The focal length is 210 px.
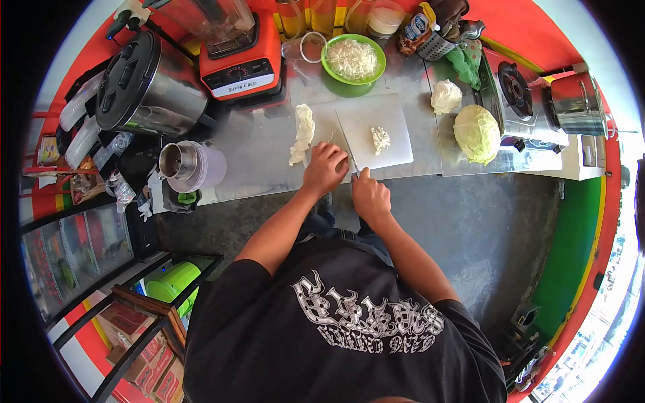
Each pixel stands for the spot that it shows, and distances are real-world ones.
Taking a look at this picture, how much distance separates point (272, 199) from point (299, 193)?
91.1 cm

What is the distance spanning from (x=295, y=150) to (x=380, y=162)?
23.2cm

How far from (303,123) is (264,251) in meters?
0.342

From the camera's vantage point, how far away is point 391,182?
1.378 m

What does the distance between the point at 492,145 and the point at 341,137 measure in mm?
446

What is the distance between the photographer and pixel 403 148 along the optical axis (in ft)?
1.791

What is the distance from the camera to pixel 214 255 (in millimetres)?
1399

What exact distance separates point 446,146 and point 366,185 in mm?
347

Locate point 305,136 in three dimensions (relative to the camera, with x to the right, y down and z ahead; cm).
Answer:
(-7.8, -17.8, 51.6)

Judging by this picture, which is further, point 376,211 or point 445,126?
point 445,126

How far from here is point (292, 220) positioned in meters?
0.441

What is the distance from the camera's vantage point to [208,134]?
51.3 centimetres

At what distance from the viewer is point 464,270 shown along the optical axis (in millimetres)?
1529

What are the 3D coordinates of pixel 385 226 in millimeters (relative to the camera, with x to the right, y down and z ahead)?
(108, 49, 434)

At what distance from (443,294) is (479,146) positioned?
401 mm

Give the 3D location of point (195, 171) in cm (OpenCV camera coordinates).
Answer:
(-31.6, -7.4, 38.4)

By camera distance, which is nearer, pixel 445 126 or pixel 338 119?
pixel 338 119

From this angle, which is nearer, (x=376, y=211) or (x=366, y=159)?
(x=376, y=211)

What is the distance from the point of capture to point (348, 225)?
1.386 m

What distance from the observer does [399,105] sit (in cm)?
52.8

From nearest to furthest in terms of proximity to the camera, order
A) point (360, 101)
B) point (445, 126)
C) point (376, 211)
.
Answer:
point (376, 211)
point (360, 101)
point (445, 126)

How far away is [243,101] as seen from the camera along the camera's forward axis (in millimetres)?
508

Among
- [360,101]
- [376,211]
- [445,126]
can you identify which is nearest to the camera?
[376,211]
